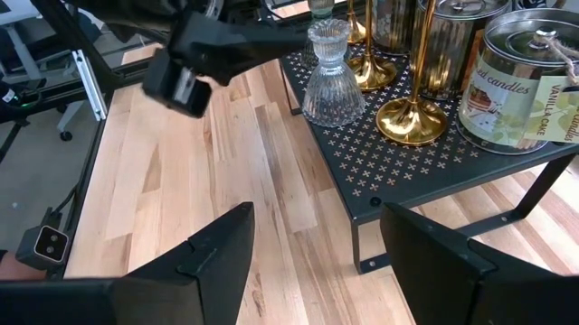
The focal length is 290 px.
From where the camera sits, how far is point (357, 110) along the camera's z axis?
1.022ft

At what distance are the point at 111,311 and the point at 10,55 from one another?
234.9 centimetres

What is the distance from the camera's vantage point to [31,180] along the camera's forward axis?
57.2 cm

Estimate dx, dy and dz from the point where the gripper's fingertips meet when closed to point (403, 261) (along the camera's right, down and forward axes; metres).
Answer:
(0.022, 0.011, -0.020)

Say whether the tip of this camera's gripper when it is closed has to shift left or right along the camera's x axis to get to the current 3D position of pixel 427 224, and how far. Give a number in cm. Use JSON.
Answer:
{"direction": "right", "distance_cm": 2.7}

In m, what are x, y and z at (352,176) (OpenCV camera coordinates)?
(0.052, 0.011, 0.267)

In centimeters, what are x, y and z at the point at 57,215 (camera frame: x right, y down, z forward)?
(-37.5, 8.1, 45.7)

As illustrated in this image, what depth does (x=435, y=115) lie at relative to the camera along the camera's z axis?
11.18 inches

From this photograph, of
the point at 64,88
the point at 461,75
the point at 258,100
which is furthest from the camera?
the point at 64,88

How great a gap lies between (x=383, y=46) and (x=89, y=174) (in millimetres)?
543

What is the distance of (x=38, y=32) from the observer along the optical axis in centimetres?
171.9

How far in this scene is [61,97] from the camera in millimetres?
690

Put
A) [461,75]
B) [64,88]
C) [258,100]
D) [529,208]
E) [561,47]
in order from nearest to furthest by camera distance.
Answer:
[561,47] < [461,75] < [529,208] < [258,100] < [64,88]

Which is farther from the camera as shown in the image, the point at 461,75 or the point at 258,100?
the point at 258,100

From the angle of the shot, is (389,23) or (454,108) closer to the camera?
(454,108)

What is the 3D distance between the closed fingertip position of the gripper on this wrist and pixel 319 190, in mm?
319

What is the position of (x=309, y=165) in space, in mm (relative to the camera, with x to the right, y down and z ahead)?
(23, 2, 458)

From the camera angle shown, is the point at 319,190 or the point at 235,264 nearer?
the point at 235,264

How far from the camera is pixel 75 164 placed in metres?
0.575

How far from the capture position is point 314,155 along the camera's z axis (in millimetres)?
469

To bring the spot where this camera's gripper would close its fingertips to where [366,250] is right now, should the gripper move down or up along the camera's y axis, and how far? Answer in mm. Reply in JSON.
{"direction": "down", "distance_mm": 88}

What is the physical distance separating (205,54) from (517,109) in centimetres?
23.4

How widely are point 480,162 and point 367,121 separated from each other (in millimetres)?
110

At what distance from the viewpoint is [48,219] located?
430 mm

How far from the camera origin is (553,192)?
36.8 centimetres

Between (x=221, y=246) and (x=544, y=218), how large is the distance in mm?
426

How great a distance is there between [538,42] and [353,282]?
282 millimetres
